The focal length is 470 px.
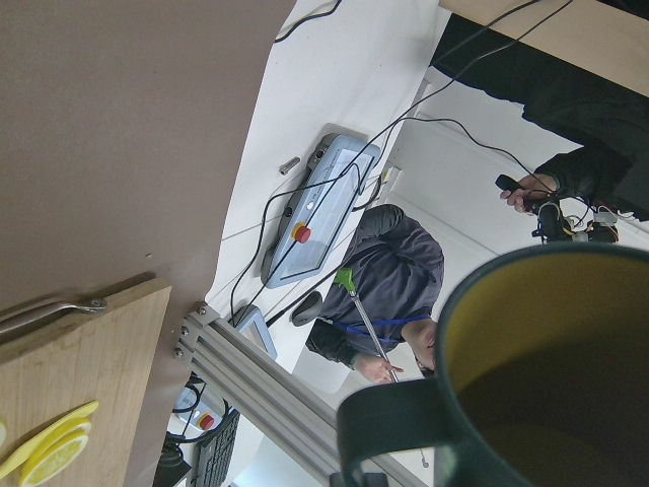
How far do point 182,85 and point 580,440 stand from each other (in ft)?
0.98

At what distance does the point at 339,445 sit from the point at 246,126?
0.32 metres

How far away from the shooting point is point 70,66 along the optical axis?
24.6 centimetres

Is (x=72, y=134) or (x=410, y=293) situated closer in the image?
(x=72, y=134)

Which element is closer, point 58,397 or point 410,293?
point 58,397

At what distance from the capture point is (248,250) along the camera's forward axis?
767 mm

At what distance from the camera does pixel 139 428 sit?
0.54 metres

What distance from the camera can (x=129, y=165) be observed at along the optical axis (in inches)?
12.48

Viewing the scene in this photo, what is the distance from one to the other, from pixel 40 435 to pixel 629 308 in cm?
40.2

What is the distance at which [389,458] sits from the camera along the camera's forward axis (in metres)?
0.42

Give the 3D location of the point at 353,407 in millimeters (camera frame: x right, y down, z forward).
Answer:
(8, 43, 125)

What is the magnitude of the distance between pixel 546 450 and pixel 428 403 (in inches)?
3.33

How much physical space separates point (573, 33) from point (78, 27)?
784mm

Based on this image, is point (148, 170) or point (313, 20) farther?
point (313, 20)

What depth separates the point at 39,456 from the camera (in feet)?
1.21

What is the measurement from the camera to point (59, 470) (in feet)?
1.35

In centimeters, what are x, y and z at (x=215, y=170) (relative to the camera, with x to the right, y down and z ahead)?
(-9.3, -6.4, 39.9)

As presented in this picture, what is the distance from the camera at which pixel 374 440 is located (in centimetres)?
11.6

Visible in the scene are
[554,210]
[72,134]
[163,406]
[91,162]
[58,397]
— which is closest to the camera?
[72,134]

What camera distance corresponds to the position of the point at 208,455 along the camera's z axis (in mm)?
1093

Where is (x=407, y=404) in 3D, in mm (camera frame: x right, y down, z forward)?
(21, 41, 121)

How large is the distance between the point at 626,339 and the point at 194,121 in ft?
0.98

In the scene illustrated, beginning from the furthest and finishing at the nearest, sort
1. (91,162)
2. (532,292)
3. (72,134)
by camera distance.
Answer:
(91,162) → (72,134) → (532,292)
